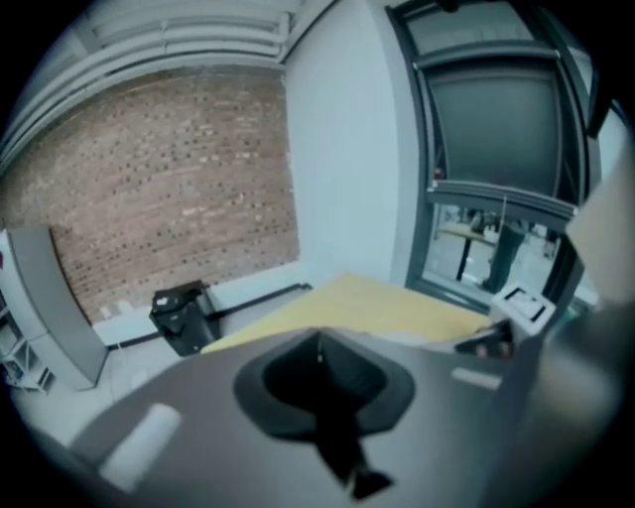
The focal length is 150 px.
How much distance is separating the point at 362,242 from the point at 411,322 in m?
0.598

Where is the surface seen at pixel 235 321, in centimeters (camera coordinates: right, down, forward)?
(-82.6, 67.6, 130.1)

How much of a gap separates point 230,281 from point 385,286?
1407 mm

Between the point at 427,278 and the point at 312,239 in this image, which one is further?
the point at 312,239

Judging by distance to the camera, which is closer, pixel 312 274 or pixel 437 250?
pixel 437 250

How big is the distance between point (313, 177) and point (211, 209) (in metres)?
0.907

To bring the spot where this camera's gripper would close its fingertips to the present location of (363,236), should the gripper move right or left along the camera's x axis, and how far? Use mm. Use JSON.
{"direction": "right", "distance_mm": 255}

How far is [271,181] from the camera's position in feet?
4.309

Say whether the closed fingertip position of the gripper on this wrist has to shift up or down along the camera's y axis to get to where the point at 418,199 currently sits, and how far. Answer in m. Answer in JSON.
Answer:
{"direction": "up", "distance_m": 0.361}

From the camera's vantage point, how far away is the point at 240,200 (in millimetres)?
1220

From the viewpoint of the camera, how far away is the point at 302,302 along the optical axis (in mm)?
472

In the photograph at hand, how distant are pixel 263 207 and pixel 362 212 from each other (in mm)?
963

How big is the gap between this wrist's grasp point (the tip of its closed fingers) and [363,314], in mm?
330

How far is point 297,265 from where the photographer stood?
1.695 m

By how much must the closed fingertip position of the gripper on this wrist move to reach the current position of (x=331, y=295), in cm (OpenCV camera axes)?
(3.6, 8.5, 38.2)

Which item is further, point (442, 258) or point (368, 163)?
point (442, 258)

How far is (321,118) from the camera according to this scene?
2.759 ft

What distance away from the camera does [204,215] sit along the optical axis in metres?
1.087

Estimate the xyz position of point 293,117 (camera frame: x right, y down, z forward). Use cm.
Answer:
(-24.1, -128.3, 110.6)

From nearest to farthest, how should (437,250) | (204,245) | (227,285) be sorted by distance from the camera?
(437,250)
(204,245)
(227,285)

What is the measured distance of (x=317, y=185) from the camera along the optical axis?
1.109 meters

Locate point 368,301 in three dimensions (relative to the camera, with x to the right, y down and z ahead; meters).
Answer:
(0.155, 0.147, 0.442)

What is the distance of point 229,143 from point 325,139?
84.9cm

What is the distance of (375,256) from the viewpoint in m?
0.819

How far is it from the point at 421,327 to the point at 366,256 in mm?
594

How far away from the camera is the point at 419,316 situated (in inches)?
13.79

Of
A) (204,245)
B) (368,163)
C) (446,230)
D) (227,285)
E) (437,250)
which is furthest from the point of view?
(227,285)
